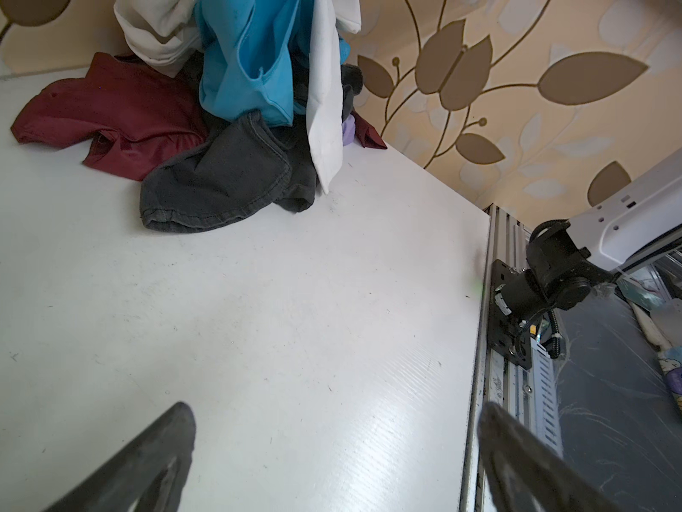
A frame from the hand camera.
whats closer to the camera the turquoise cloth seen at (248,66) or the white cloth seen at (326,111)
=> The turquoise cloth.
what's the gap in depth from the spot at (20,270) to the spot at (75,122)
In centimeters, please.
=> 6.7cm.
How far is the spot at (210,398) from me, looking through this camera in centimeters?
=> 24.8cm.
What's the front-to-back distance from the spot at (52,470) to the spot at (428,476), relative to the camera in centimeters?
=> 9.3cm.
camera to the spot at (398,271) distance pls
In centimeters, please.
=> 43.1cm.
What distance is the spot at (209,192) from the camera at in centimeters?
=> 35.3cm.
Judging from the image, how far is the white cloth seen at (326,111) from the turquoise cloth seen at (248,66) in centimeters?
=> 10.7cm.
